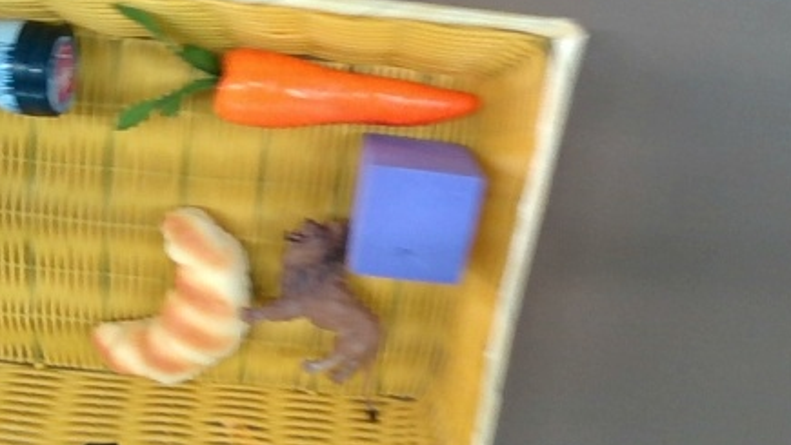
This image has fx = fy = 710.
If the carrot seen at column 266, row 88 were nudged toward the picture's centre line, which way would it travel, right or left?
right
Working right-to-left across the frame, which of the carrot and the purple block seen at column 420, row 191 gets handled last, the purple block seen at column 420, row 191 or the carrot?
the carrot
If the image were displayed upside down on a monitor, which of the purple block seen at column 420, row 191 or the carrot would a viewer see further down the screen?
the carrot
